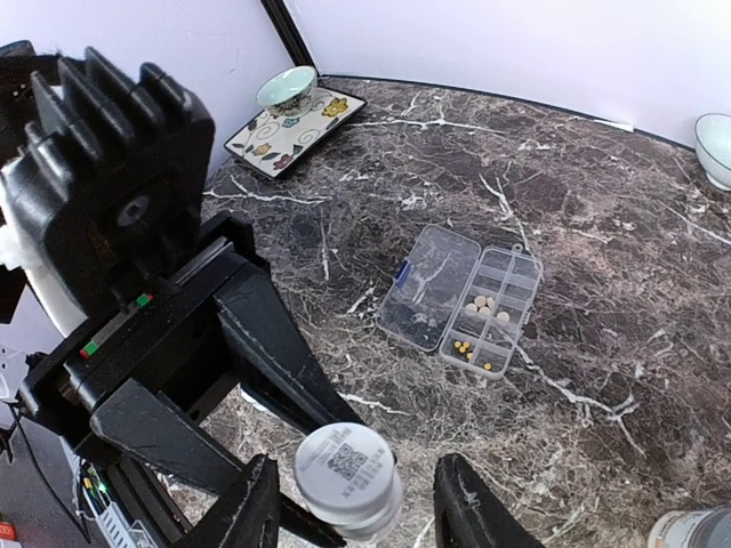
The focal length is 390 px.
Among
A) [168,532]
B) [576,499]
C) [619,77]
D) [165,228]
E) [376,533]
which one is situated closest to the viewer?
[165,228]

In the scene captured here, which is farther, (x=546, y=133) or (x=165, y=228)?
(x=546, y=133)

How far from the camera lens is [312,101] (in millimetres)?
646

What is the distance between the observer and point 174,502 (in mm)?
361

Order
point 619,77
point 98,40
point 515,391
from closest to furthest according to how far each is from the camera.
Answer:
point 515,391 < point 619,77 < point 98,40

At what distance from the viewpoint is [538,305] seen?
352 millimetres

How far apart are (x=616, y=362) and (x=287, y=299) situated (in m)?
0.362

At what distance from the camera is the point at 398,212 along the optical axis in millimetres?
476

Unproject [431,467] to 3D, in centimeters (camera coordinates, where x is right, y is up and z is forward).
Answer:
(6.7, -16.7, 30.9)

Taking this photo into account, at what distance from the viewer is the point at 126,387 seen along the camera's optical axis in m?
0.092

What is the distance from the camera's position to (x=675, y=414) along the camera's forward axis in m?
0.248

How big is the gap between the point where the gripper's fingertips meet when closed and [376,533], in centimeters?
2.6

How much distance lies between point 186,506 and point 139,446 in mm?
364

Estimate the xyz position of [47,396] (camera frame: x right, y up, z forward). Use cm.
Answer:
(-9.4, -3.7, 9.0)

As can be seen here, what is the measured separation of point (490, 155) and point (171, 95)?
19.26 inches

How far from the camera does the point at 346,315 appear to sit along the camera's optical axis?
1.385ft

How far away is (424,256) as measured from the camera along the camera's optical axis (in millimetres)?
416

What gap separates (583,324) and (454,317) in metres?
0.128

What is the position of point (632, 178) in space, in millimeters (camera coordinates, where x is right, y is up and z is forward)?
(336, 117, 383)

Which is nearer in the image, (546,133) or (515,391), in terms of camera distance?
(515,391)

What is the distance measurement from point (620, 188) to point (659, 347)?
0.650 ft

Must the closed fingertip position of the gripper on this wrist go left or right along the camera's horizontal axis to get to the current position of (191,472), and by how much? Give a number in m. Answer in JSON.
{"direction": "left", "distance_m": 0.044}

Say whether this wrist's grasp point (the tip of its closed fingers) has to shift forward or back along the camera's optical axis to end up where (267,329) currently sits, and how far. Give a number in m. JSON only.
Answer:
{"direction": "forward", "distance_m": 0.024}

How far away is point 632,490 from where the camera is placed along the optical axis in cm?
23.3

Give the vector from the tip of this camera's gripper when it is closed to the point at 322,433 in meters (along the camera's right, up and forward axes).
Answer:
(-0.009, 0.010, 0.004)

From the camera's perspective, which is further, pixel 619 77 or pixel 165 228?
pixel 619 77

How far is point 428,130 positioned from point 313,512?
0.541 meters
